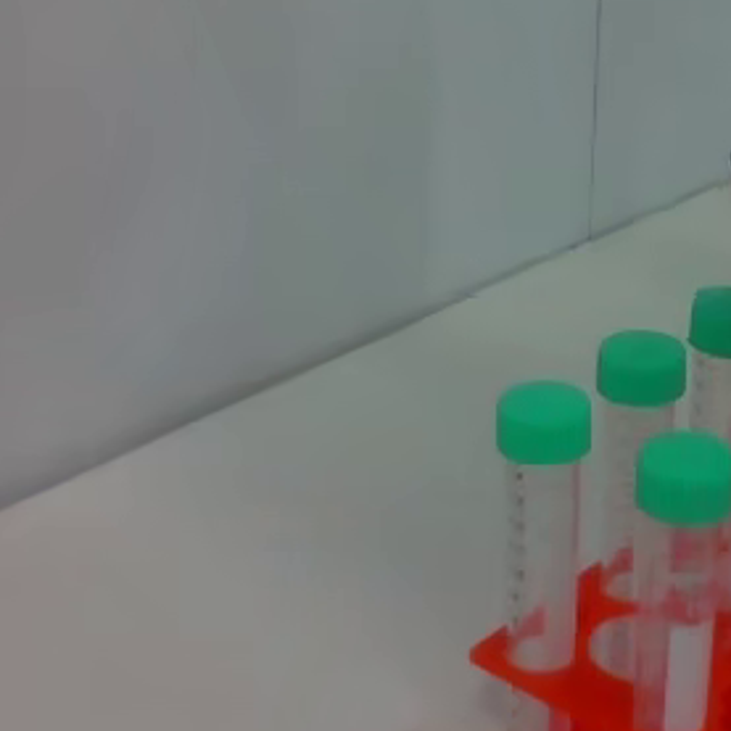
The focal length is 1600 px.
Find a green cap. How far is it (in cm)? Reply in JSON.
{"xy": [687, 471], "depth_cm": 32.5}
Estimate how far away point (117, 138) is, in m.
0.517
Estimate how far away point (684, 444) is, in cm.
33.2
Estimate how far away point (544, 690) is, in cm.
36.3
